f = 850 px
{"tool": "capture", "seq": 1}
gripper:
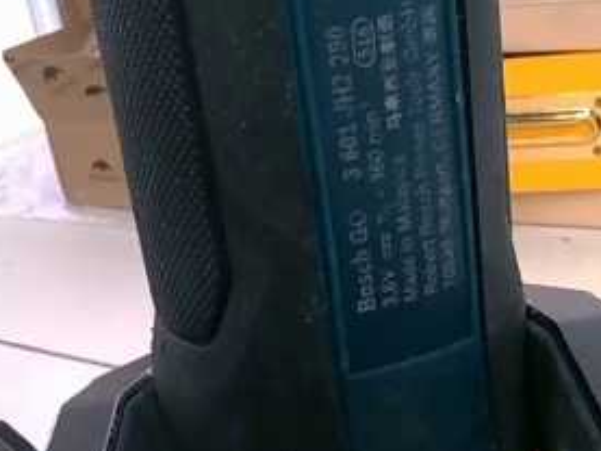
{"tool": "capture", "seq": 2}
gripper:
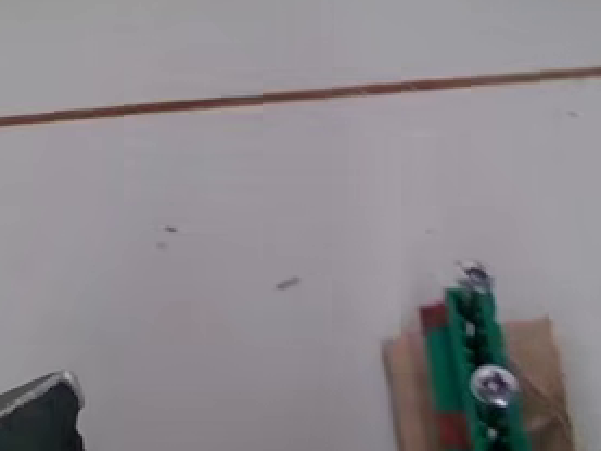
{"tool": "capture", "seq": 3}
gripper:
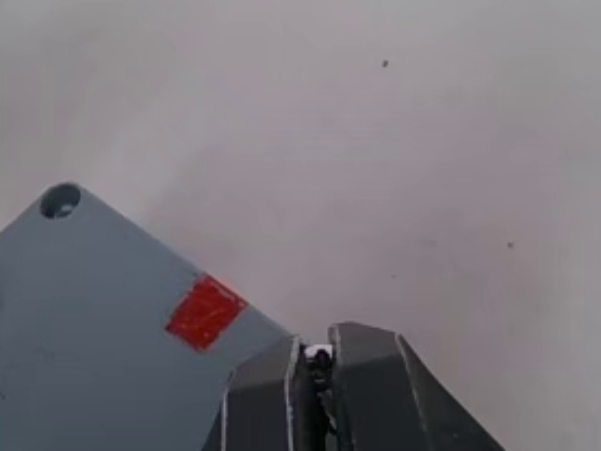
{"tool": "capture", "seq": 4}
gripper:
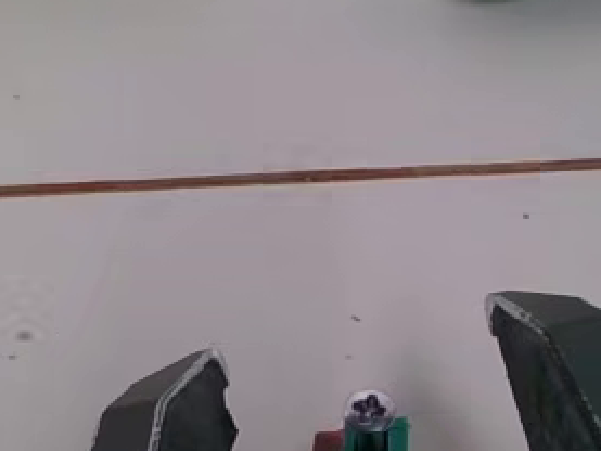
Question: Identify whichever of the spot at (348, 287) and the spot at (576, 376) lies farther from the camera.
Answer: I think the spot at (348, 287).

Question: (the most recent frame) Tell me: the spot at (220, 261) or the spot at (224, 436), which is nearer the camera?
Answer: That's the spot at (224, 436).

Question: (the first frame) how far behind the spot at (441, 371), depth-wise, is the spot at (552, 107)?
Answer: Roughly 13.9 inches farther from the camera.

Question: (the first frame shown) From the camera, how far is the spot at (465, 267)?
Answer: Around 2.8 inches.

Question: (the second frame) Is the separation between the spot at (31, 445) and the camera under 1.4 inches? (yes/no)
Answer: no

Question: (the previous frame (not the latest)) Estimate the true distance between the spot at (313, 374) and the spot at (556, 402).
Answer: Approximately 3.3 inches.

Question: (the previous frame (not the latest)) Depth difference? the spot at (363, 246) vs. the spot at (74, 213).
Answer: Close to 2.8 inches.

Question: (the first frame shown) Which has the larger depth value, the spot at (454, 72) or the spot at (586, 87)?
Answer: My answer is the spot at (586, 87).

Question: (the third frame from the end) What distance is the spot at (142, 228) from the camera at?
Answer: Roughly 7.5 inches from the viewpoint.

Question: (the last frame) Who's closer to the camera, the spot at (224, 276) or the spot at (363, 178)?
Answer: I'd say the spot at (224, 276).

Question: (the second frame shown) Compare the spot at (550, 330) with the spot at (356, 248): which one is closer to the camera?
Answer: Pretty sure it's the spot at (550, 330).

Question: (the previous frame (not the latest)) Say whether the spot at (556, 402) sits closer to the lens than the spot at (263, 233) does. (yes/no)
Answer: yes

